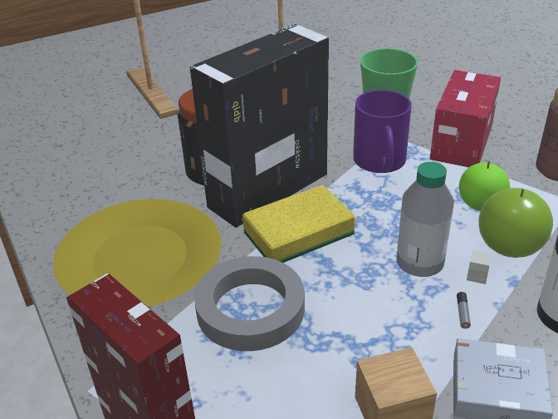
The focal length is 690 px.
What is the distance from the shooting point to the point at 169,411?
1.704ft

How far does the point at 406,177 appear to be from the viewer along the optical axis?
91.6 cm

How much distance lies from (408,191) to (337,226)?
0.360 feet

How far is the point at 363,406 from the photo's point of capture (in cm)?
62.0

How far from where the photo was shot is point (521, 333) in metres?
0.70

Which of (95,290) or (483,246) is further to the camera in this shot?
(483,246)

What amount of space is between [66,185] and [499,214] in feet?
1.82

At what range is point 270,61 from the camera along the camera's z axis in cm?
75.8

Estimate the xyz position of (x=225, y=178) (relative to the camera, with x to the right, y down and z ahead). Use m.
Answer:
(-0.063, -0.036, 0.808)

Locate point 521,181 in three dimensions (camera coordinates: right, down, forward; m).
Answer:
(0.322, -0.037, 0.901)

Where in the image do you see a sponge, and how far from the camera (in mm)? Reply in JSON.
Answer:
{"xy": [298, 224], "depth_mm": 800}

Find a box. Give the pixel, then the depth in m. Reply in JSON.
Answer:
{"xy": [464, 118], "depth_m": 0.888}

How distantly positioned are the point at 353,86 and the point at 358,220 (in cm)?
34.5

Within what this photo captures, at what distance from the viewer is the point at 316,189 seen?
0.85 m

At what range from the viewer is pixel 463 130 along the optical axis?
898 mm

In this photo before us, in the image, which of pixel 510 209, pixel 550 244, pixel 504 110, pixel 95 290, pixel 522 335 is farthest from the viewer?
pixel 504 110

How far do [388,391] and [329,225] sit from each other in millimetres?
255

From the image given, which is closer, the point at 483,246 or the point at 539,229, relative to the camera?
the point at 539,229

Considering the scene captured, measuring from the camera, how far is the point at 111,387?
54.6 centimetres
